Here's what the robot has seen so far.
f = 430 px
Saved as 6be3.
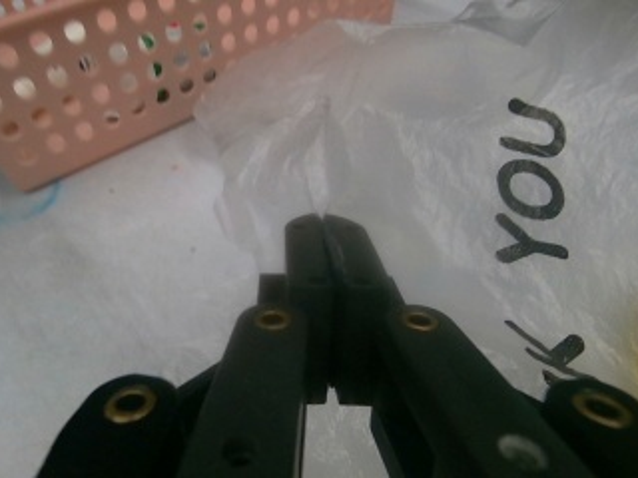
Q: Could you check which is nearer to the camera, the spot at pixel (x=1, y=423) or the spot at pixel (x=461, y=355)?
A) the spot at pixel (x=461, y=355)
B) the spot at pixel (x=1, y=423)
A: A
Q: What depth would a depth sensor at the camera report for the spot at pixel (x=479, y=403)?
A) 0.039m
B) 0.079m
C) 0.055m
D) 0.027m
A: C
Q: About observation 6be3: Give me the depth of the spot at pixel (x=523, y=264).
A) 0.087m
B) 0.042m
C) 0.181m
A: C
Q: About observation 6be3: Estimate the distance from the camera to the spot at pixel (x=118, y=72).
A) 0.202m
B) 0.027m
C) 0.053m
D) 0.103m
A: A
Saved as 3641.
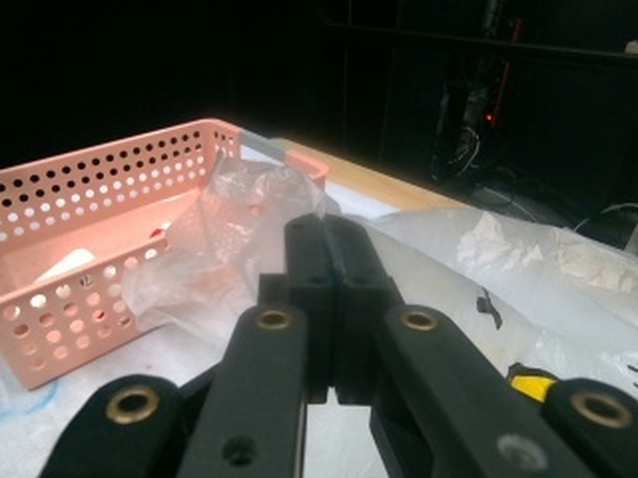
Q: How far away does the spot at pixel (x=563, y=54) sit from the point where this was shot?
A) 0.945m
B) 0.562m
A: A
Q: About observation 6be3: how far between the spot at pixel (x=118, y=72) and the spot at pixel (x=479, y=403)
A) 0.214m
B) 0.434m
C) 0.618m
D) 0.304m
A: A
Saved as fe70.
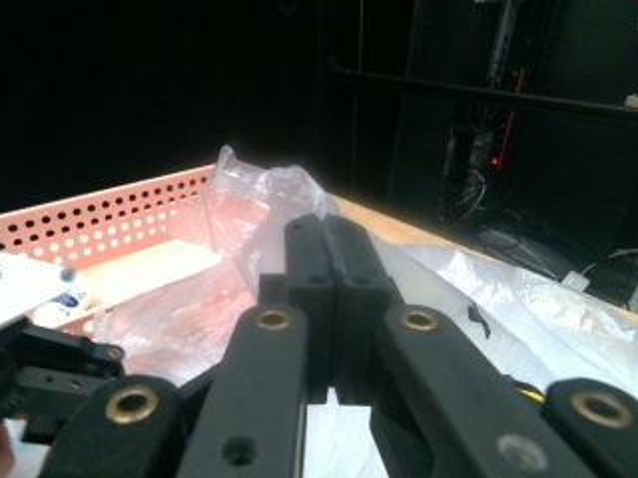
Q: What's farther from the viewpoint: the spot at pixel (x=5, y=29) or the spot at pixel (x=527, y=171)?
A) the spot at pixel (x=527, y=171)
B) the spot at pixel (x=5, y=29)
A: A
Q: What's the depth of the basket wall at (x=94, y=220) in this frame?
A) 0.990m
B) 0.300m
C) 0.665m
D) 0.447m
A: D
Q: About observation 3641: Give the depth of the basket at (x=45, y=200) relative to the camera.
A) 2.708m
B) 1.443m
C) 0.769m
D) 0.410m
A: D
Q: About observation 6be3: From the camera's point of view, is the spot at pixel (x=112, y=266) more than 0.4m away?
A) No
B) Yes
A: A
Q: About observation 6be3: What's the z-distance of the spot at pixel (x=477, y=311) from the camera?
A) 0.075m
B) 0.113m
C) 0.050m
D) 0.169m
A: D
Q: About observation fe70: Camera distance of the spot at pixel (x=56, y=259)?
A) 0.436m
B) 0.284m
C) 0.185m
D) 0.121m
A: A
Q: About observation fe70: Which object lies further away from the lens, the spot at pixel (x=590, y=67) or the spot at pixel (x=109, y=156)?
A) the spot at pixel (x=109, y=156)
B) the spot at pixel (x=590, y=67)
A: B
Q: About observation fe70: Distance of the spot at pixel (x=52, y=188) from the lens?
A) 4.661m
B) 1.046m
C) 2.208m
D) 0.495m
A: B
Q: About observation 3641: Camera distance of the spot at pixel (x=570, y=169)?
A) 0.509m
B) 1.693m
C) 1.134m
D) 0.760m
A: B
